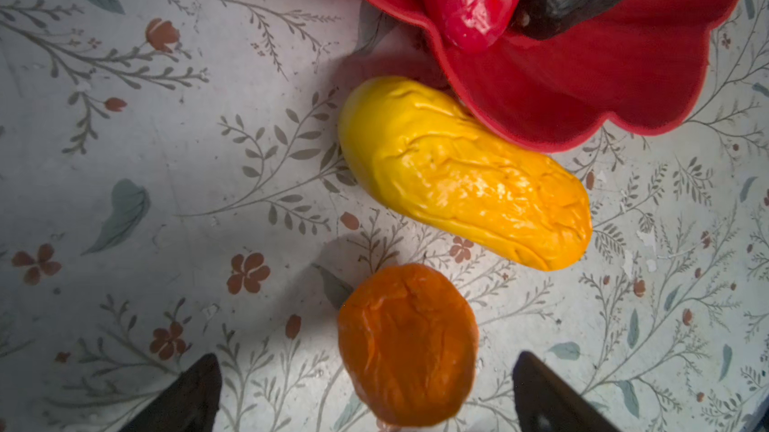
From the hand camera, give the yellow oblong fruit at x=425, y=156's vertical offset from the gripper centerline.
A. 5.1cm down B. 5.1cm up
B
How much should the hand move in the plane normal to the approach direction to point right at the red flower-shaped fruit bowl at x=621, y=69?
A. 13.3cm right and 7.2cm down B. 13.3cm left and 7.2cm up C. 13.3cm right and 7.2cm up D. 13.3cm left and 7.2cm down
C
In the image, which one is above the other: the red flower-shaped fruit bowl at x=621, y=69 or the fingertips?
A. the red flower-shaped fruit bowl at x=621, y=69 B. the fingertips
A
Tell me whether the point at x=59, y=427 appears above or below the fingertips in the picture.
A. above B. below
B
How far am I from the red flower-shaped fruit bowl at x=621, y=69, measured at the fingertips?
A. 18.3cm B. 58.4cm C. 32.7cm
A
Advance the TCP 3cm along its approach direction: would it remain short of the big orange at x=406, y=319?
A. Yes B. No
B
